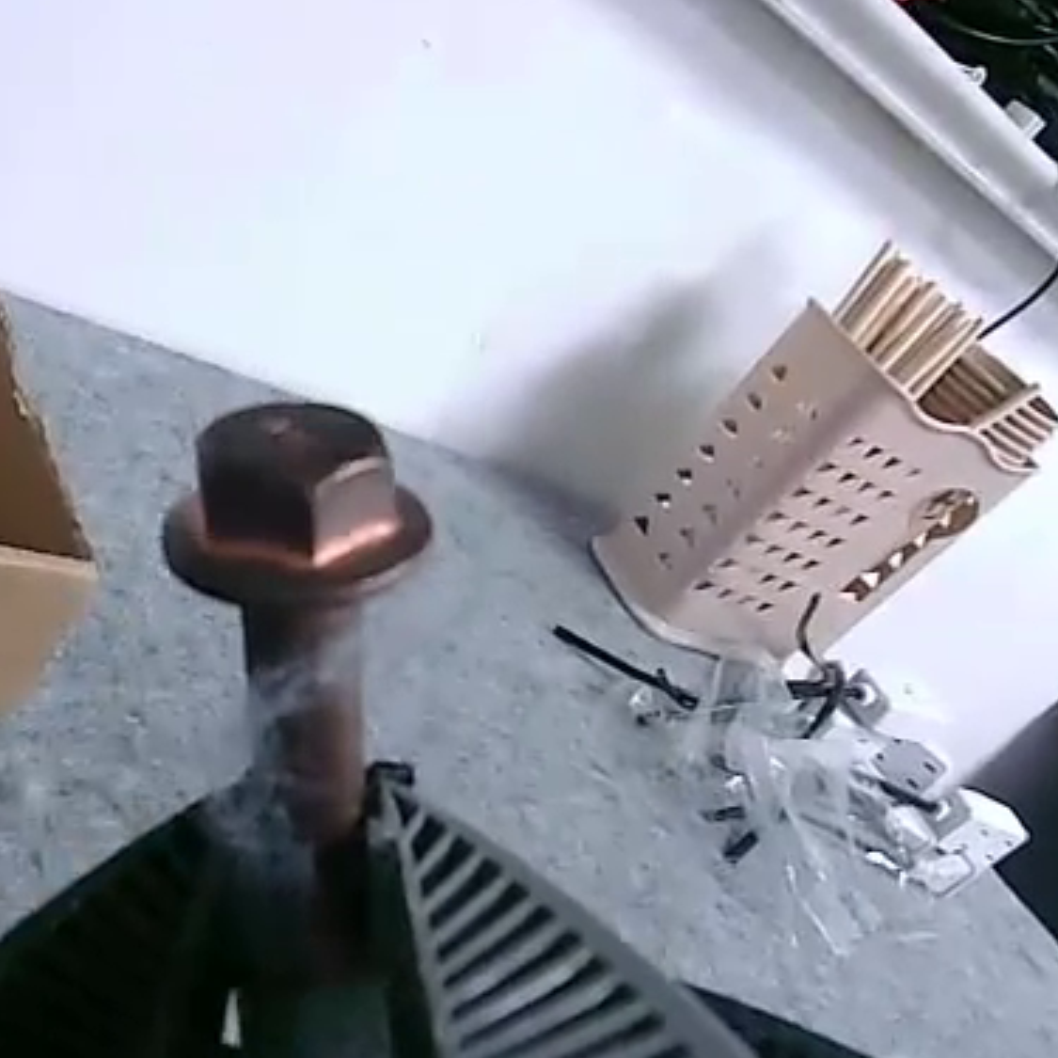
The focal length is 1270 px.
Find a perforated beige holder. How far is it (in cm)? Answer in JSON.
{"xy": [836, 478], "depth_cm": 60.9}
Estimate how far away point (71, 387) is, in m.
0.474
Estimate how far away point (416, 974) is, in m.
0.102
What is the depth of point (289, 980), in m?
0.122
